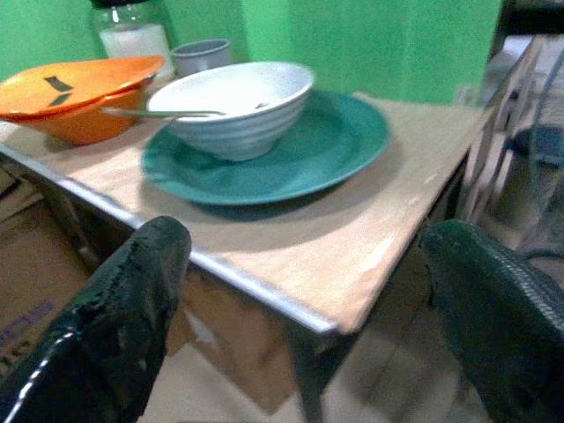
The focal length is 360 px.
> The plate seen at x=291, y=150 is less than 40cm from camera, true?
yes
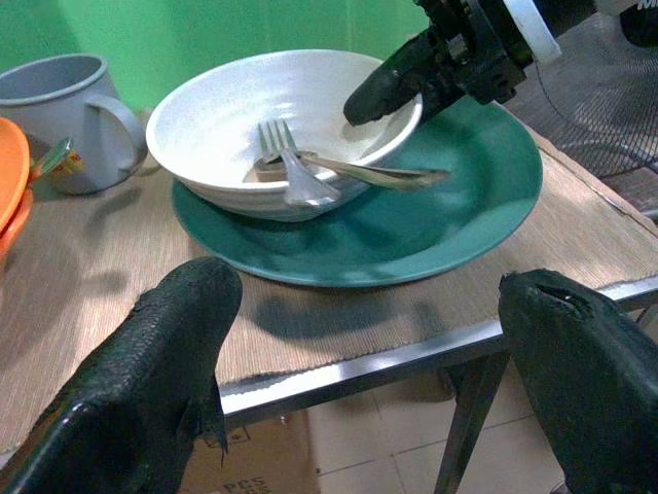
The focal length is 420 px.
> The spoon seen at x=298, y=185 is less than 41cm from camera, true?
yes
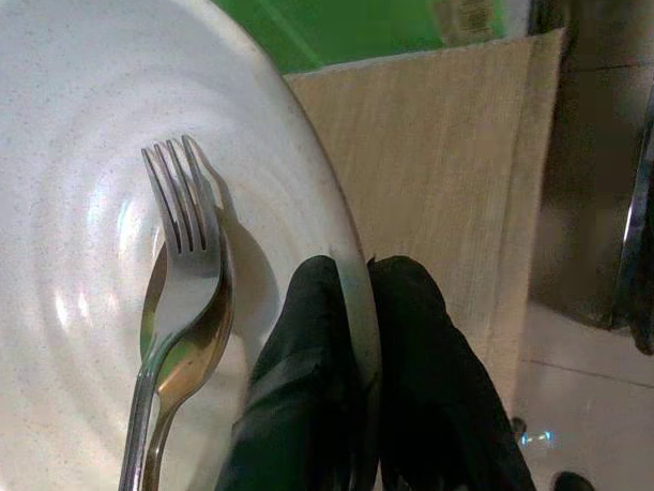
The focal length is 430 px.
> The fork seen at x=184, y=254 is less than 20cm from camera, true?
yes
